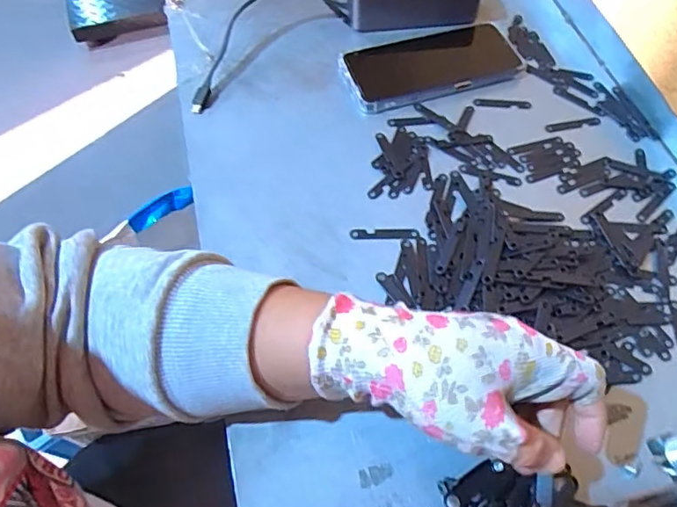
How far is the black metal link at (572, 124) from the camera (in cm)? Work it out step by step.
Edge pixels: (545, 129), (600, 120)
Physical span ≈ 5.0 cm
Span in pixels = √((600 − 545)² + (129 − 120)²) = 56 px
Focal length ≈ 540 px
Depth = focal length × physical span / span in pixels = 540 × 5.0 / 56 = 48.2 cm
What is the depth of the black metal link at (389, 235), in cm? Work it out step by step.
Edge pixels: (349, 234), (420, 234)
Physical span ≈ 5.4 cm
Span in pixels = 420 − 349 = 71 px
Depth = focal length × physical span / span in pixels = 540 × 5.4 / 71 = 41.1 cm
